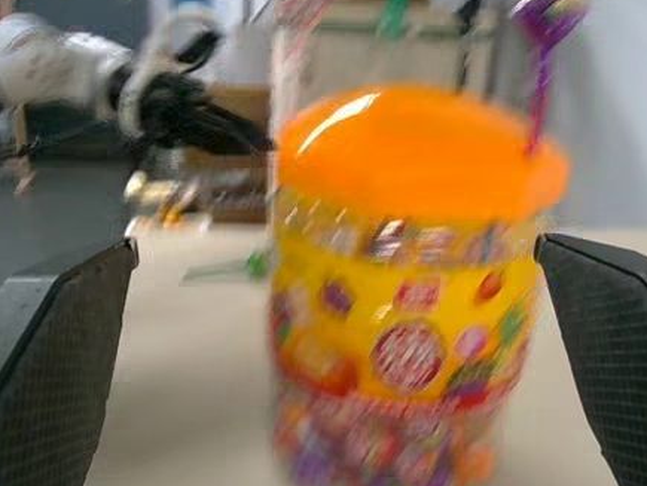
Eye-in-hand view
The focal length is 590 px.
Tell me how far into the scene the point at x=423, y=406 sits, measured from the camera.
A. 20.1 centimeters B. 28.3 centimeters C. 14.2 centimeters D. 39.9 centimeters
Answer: B. 28.3 centimeters
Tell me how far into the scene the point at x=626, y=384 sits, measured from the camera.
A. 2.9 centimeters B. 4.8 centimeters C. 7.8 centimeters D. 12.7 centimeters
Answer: C. 7.8 centimeters
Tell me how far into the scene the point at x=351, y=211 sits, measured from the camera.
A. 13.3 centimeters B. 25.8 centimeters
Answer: B. 25.8 centimeters
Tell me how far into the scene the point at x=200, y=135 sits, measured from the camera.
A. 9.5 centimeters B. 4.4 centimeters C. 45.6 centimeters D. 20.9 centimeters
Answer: C. 45.6 centimeters
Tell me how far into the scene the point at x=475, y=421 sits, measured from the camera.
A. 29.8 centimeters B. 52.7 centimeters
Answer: A. 29.8 centimeters
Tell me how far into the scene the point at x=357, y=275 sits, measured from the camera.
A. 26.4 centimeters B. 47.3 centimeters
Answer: A. 26.4 centimeters
